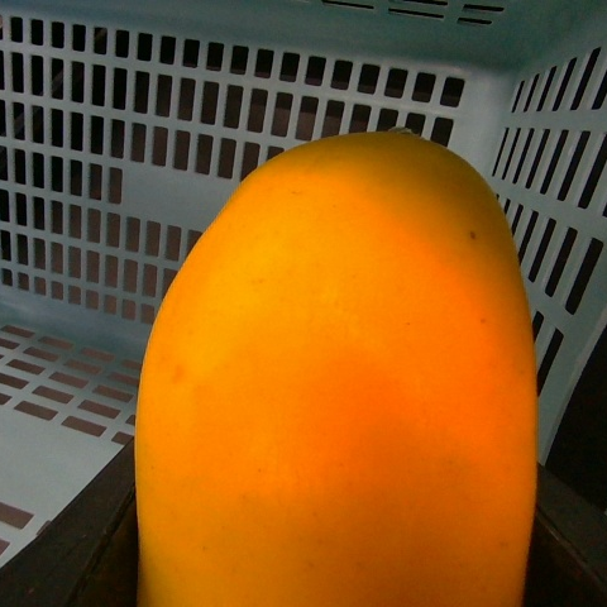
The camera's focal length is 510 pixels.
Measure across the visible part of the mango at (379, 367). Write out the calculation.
Actual size ≈ 5.4 cm
Edge pixels: (143, 367), (535, 367)
Size in pixels = 535 - 143 = 392 px
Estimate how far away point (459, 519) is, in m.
0.060
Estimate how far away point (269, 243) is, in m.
0.066
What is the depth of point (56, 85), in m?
0.304
